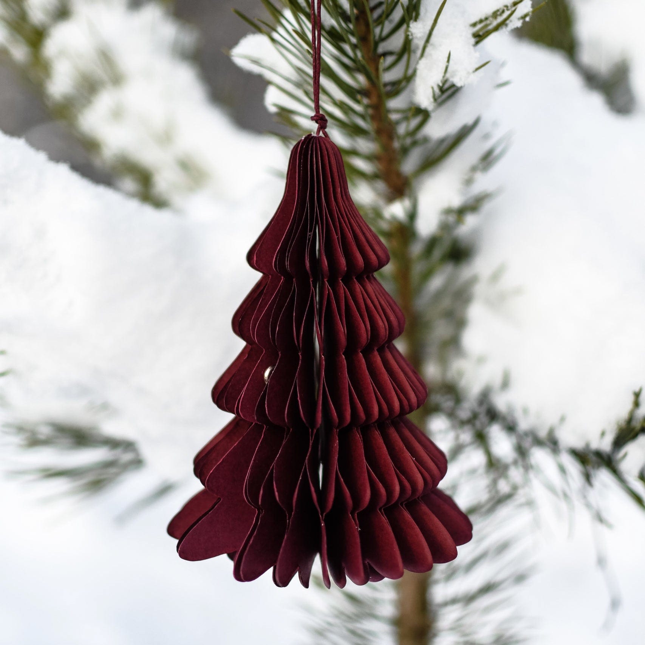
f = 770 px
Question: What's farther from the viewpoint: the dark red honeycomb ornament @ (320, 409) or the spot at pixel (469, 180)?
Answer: The spot at pixel (469, 180)

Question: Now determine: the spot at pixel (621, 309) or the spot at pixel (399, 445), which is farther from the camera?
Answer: The spot at pixel (621, 309)

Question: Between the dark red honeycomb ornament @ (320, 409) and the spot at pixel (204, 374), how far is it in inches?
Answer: About 2.6 inches

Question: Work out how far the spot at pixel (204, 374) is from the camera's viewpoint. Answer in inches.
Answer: About 9.0 inches

